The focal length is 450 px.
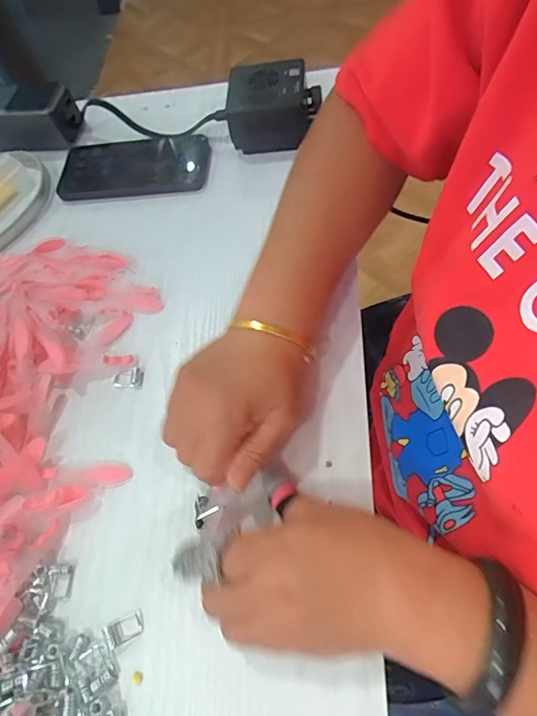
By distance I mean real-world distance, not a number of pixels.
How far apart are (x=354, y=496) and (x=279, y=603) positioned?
0.302 ft

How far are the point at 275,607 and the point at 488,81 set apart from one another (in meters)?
0.286

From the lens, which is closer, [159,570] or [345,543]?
[345,543]

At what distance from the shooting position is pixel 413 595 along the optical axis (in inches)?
8.63

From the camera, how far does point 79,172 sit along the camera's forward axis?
475 millimetres

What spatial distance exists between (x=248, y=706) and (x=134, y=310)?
297 millimetres

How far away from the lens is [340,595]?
0.222 m

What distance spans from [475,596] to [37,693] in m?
0.255

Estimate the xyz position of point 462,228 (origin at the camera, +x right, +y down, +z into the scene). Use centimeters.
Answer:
(11.6, -7.8, 26.8)

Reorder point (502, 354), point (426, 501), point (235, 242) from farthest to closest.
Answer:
point (235, 242)
point (426, 501)
point (502, 354)

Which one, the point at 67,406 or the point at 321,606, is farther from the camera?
the point at 67,406

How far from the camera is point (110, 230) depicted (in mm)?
442

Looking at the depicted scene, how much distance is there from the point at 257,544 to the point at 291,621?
0.132ft

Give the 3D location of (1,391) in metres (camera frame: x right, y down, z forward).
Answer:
(-0.207, 0.026, 0.345)

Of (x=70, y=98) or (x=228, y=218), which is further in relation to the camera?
(x=70, y=98)

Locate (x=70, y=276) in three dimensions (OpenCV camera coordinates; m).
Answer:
(-0.176, -0.073, 0.397)

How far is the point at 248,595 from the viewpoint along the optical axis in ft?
0.773

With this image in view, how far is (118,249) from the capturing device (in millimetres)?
425

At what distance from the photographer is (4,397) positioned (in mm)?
344

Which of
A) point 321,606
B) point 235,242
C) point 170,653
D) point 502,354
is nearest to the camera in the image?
point 321,606

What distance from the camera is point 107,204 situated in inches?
18.00

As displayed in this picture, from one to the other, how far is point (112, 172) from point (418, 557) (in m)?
0.454

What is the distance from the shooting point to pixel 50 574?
29.9 cm
